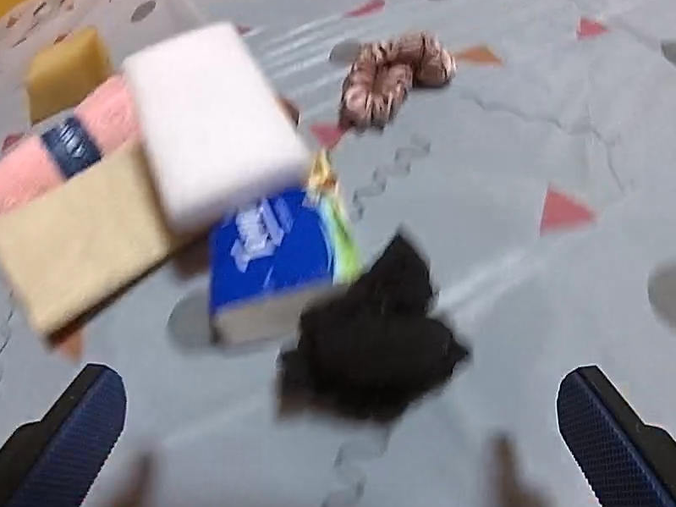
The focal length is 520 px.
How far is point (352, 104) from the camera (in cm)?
25.8
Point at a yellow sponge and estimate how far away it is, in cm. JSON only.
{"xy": [64, 72], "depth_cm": 34.6}
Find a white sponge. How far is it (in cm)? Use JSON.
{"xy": [219, 137], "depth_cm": 19.3}
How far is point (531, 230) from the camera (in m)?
0.194
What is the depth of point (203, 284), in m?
0.212
